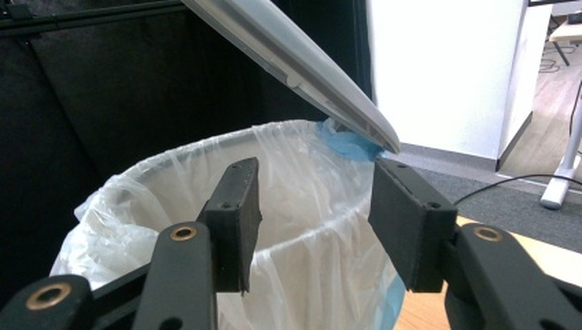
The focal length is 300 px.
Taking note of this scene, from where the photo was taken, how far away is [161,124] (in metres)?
1.26

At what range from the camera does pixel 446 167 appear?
1.72 m

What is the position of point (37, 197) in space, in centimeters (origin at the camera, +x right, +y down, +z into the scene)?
(-86.9, 11.2, 101.7)

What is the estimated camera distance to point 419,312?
358mm

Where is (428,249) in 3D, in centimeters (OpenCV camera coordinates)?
(3.5, 2.2, 7.5)

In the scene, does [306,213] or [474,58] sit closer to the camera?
[306,213]

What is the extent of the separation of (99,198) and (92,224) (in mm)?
34

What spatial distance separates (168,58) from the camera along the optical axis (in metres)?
1.20

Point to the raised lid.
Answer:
(302, 68)

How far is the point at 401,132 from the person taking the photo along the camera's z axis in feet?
6.25

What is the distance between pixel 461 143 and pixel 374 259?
5.775ft

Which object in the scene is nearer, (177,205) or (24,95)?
(177,205)

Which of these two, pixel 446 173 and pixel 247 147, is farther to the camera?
pixel 446 173

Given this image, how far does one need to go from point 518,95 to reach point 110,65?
1.93m

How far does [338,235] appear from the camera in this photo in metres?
0.16

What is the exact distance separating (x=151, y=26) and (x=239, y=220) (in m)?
1.29

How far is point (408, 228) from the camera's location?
0.263ft

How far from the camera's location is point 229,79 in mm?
1427
